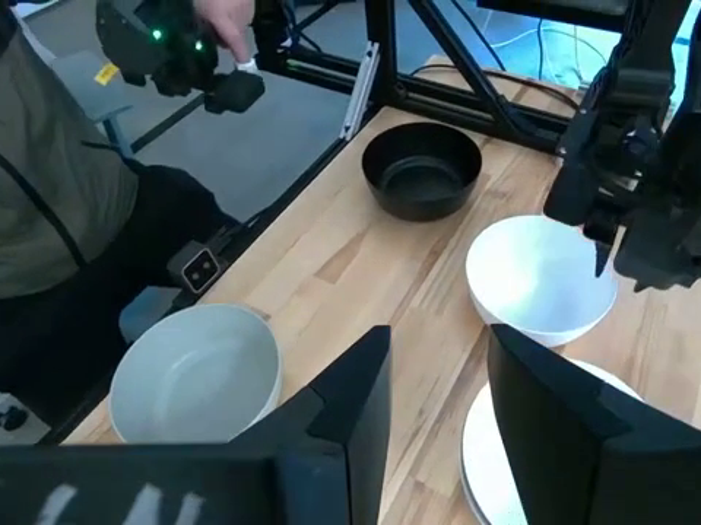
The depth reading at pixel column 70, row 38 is 97.6 inches.
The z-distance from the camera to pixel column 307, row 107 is 89.4 inches.
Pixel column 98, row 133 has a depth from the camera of 35.9 inches.
